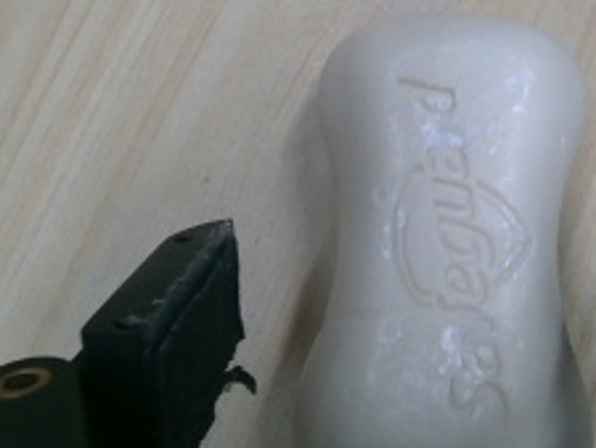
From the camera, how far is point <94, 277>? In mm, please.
Looks like 136 mm.
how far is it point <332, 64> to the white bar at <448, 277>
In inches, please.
About 1.8 in.
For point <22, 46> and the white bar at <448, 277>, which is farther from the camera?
Point <22, 46> lies farther out.
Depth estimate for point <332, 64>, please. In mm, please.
Depth: 110 mm.
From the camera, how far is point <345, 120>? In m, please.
It's 0.103 m away.
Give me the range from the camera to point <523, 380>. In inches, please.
Point <523, 380> sits about 3.4 in away.
